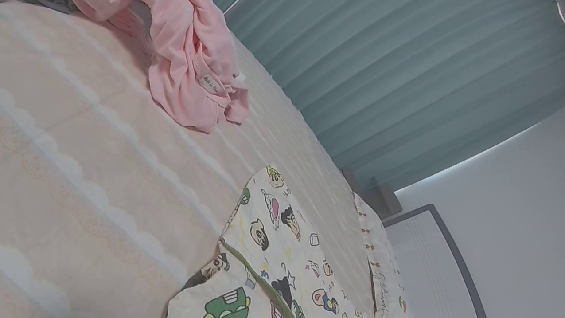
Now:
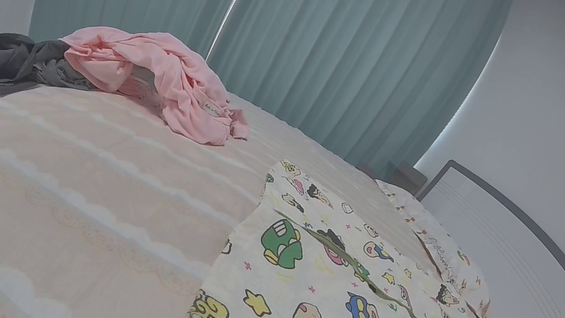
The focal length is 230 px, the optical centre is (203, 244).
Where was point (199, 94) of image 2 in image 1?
[200, 64]
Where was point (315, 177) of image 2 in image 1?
[297, 191]
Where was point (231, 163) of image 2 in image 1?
[209, 166]
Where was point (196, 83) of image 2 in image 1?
[201, 48]
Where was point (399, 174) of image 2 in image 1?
[377, 193]
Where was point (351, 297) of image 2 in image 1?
out of view
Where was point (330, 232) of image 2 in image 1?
[285, 281]
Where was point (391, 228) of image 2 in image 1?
[348, 256]
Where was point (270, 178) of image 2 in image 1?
[246, 197]
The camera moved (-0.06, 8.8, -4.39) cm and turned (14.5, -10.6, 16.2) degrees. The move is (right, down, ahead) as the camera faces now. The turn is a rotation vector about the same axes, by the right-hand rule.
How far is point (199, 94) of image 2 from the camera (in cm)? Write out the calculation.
Match in image 1: (200, 64)
Lens distortion: too large to triangulate
Depth by eye ≈ 32.0 cm
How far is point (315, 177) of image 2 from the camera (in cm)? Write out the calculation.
Match in image 1: (297, 191)
Lens distortion: too large to triangulate
Depth by eye ≈ 49.8 cm
